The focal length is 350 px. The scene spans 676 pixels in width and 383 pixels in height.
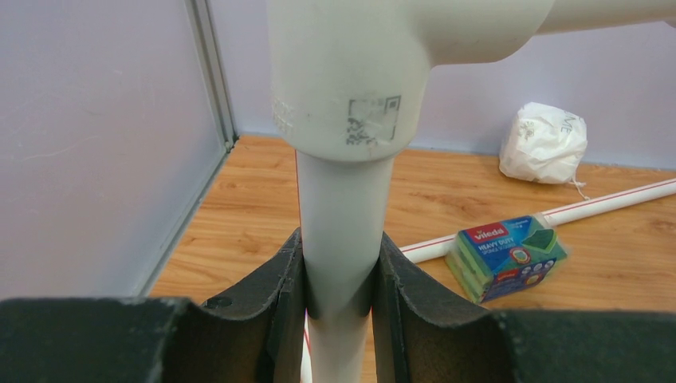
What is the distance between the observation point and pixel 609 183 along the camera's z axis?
2.003 feet

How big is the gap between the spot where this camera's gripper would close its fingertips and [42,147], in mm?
349

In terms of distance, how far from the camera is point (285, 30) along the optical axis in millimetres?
61

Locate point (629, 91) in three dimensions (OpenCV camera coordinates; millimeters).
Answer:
(489, -177, 583)

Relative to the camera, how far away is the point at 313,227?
95 millimetres

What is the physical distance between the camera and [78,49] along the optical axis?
0.359 m

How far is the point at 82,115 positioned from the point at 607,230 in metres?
0.724

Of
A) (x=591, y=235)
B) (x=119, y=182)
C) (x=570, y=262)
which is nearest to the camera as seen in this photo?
(x=119, y=182)

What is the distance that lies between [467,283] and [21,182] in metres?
0.481

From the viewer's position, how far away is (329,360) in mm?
141

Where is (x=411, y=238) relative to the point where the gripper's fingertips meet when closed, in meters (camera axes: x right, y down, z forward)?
(0.102, 0.047, 0.360)

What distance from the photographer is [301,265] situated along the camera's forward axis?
0.358 ft

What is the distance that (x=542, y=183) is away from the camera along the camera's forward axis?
1.900 feet

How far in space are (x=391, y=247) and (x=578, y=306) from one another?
0.437 meters

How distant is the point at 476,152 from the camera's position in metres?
0.679

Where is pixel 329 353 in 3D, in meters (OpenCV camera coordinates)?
(-0.006, 0.063, 0.137)

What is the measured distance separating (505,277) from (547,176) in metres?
0.244

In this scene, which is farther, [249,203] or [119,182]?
[249,203]

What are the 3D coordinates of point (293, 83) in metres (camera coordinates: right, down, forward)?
(-0.010, -0.021, 0.065)

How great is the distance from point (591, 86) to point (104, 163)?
29.46 inches

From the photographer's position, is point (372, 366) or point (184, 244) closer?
point (372, 366)

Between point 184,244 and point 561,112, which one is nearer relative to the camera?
point 184,244

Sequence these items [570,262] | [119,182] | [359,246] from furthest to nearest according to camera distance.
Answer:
[570,262]
[119,182]
[359,246]

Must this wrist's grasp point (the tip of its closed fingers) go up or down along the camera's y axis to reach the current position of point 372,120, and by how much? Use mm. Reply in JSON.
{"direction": "up", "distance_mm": 32}

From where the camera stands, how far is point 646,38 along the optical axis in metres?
0.528

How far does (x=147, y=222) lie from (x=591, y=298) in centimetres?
61.5

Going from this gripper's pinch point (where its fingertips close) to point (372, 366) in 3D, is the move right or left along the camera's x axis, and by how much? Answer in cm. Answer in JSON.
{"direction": "right", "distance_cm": 3.3}
